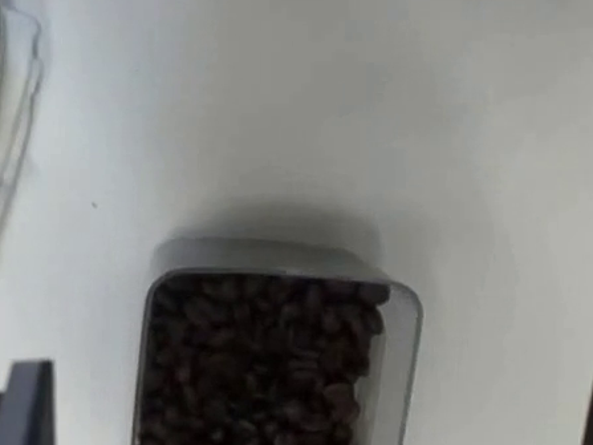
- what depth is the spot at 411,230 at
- approximately 0.384 metres
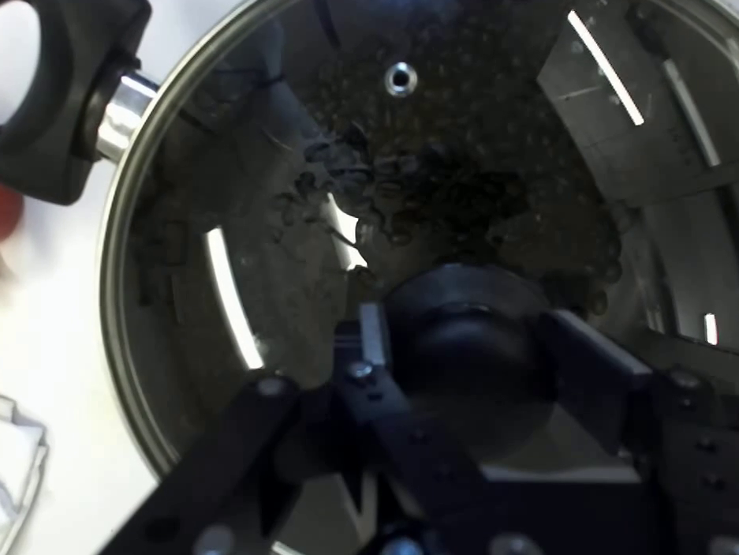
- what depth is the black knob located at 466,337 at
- approximately 0.152 metres
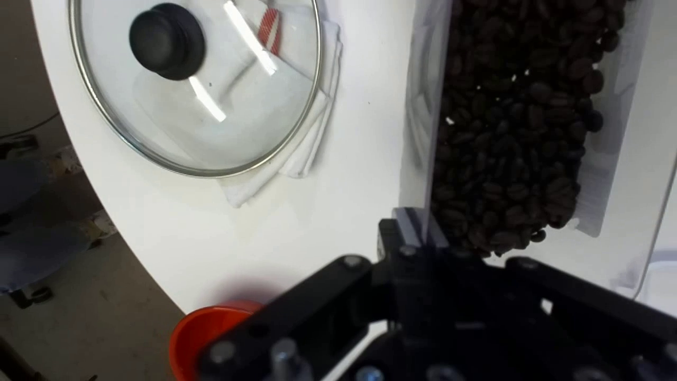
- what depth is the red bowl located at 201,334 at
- approximately 0.437 metres
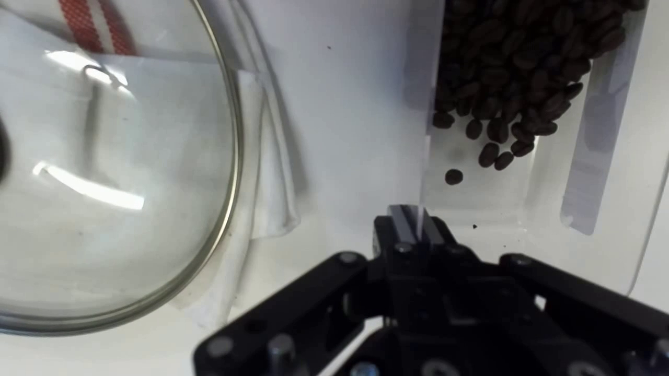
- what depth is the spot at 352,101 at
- approximately 0.198 metres
